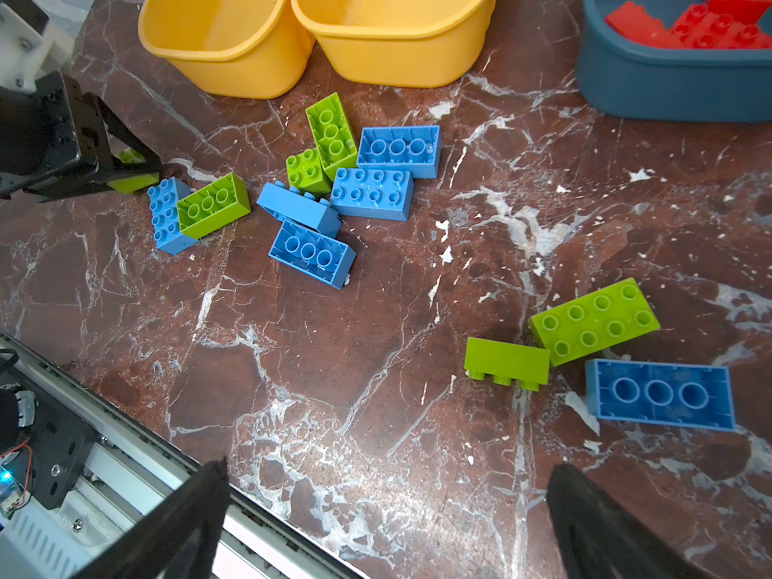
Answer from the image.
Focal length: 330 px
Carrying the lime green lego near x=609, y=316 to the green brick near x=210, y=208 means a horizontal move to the left in the frame.
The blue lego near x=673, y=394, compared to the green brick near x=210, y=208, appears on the right side in the image.
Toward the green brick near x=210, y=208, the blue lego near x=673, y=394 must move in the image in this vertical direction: up.
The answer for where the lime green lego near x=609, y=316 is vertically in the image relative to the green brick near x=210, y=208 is down.
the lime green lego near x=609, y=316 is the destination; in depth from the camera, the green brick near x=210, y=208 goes closer
